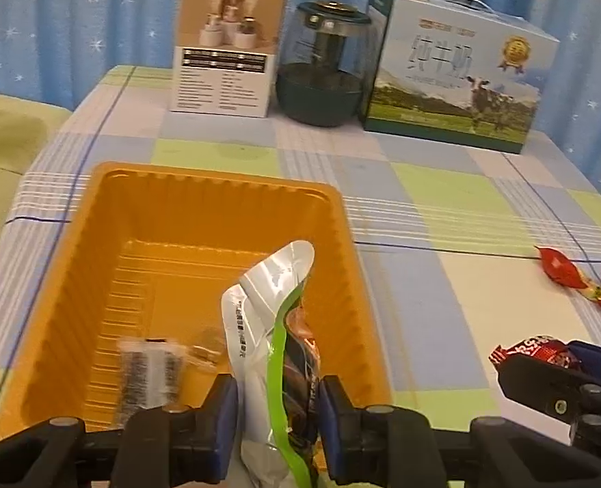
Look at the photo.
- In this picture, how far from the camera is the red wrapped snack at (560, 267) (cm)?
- I'd estimate 50.1 centimeters.
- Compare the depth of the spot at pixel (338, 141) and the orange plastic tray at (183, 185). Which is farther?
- The spot at pixel (338, 141) is the more distant one.
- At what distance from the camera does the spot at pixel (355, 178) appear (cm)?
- Its depth is about 59.9 centimeters.
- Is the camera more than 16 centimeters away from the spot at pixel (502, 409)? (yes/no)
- Yes.
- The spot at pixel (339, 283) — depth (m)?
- About 0.370 meters.
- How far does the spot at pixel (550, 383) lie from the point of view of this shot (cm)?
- 17.5 centimeters or so.
